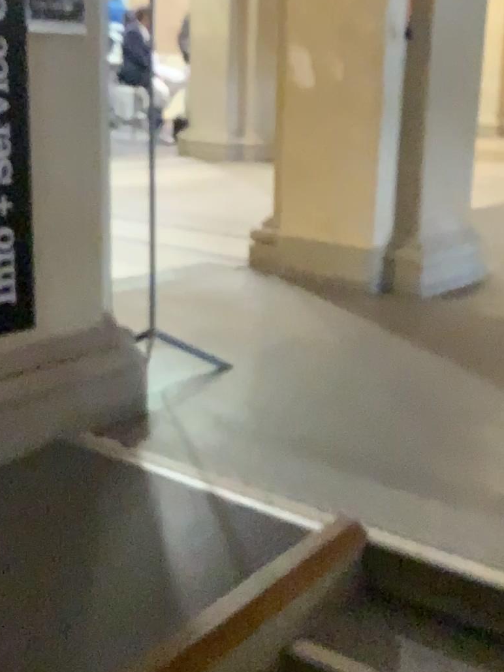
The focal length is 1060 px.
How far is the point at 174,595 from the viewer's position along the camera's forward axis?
2356 millimetres

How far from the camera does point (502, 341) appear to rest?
4292 mm

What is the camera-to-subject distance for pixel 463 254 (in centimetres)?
485

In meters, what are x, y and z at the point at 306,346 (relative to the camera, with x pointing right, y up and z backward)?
(0.21, -0.04, -4.12)

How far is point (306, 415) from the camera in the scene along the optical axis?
3.37 m

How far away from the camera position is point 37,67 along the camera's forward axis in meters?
2.94

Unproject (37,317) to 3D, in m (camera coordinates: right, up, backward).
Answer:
(-0.63, 0.05, -3.13)

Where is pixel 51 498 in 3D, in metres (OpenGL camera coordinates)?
(-0.52, -0.42, -2.79)

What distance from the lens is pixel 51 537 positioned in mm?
2598

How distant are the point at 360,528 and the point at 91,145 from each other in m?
1.39

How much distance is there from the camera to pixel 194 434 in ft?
10.4

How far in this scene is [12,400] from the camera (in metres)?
2.98

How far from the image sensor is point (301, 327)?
14.4 feet
